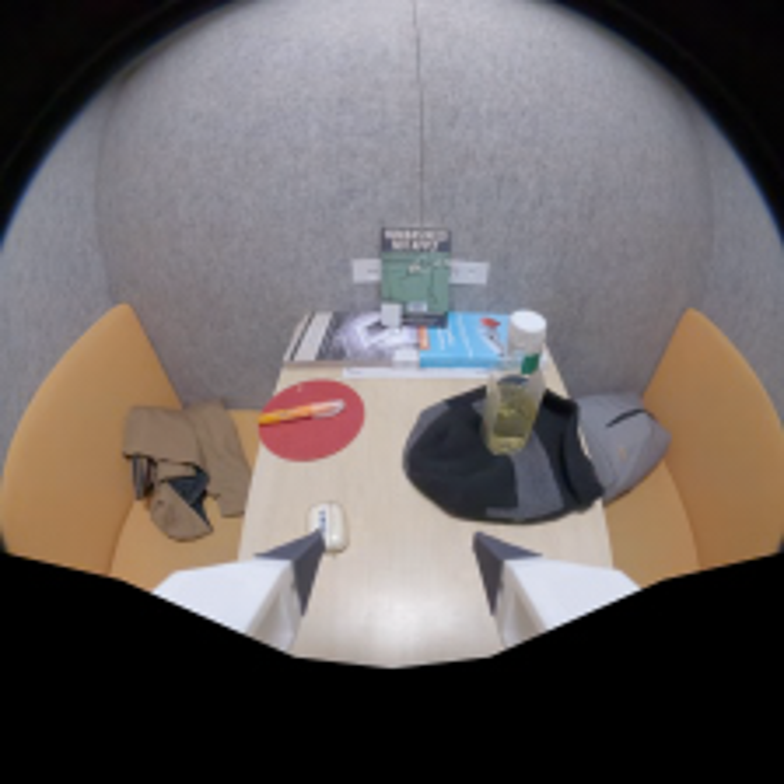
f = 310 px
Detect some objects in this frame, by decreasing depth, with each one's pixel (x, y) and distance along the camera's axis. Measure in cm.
brown cloth: [169, 446]; 62.5 cm
blue magazine: [470, 337]; 59.1 cm
green book: [414, 260]; 56.5 cm
gray cap: [624, 439]; 55.6 cm
orange pen: [330, 407]; 46.9 cm
red round mat: [327, 435]; 44.4 cm
white computer mouse: [330, 519]; 32.0 cm
clear plastic bottle: [516, 386]; 31.3 cm

